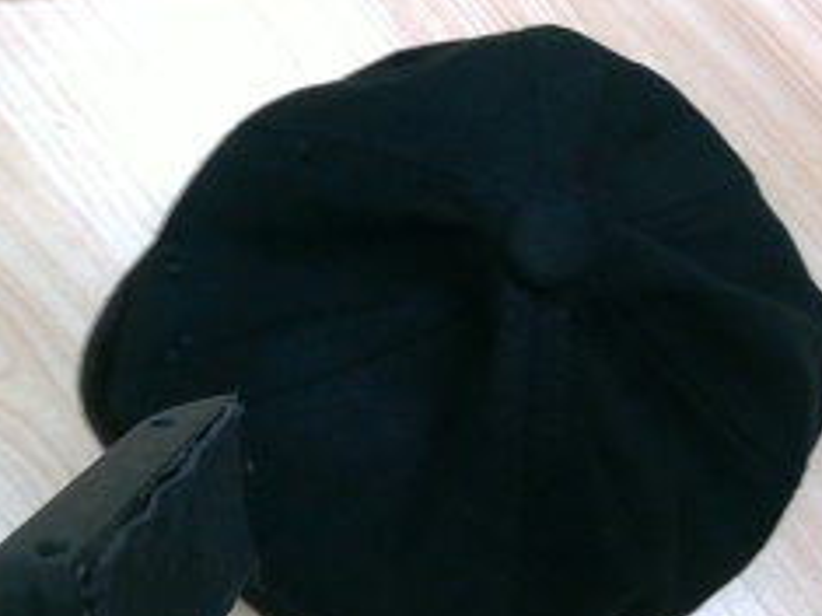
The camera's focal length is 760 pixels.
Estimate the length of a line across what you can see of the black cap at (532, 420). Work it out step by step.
Actual size ≈ 14.9 cm
Endpoints: (255, 117), (699, 602)
Size in the image = sqrt((699 - 255)^2 + (602 - 117)^2) = 658 px
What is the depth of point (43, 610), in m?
0.062
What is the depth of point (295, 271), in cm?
15.9
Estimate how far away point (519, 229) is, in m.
0.137
